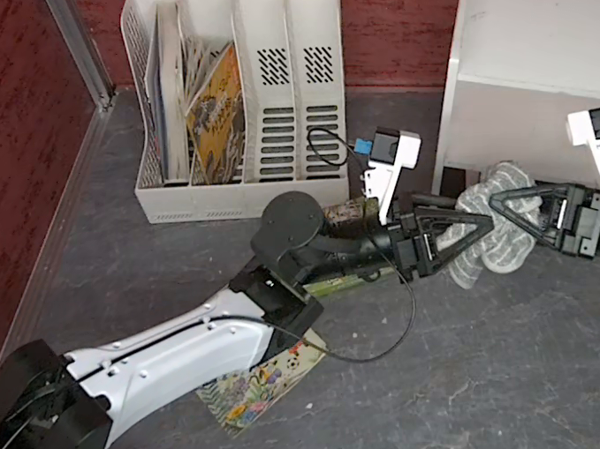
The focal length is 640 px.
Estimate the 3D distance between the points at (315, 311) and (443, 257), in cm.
13.6
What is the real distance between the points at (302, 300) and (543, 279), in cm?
48.8
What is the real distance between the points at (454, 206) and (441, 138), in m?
0.237
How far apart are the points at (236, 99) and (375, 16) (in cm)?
29.0
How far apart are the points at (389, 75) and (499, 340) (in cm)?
55.8
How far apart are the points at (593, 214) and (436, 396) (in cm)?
42.5
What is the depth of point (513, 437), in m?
0.836
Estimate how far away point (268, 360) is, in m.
0.614
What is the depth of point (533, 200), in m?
0.626
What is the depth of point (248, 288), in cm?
62.2
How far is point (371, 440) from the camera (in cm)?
83.2
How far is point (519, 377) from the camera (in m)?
0.888
